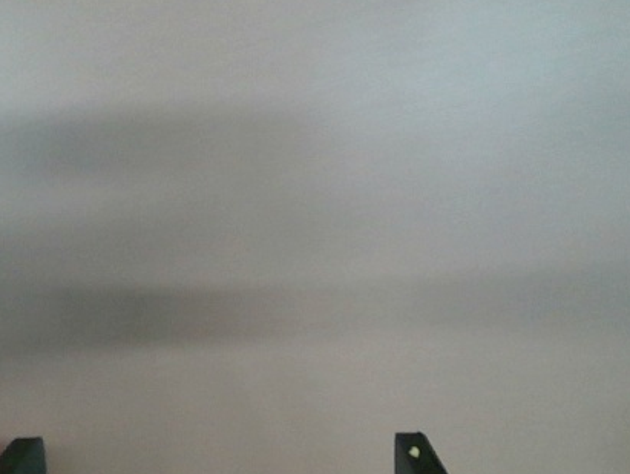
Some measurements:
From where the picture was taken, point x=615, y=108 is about 0.296 m away.
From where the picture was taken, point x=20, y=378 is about 0.314 m away.
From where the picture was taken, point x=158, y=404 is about 0.320 m away.
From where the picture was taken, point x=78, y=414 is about 0.320 m away.
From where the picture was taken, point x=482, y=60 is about 0.287 m away.
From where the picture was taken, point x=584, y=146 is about 0.299 m away.
